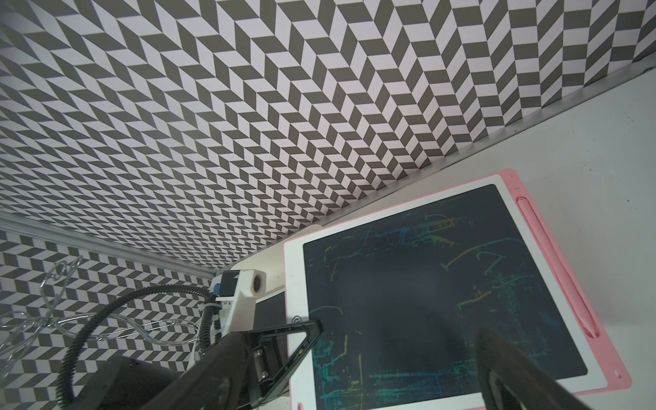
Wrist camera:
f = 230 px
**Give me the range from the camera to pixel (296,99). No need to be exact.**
The estimated depth of pixel (296,99) from the camera is 13 inches.

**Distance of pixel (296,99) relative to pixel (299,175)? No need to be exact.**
The distance of pixel (299,175) from pixel (296,99) is about 6 inches.

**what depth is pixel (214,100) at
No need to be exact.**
The distance from the camera to pixel (214,100) is 13 inches.

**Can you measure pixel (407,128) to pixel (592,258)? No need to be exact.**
Pixel (407,128) and pixel (592,258) are 11 inches apart.

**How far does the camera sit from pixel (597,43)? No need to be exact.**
In camera coordinates, pixel (597,43) has a depth of 11 inches.

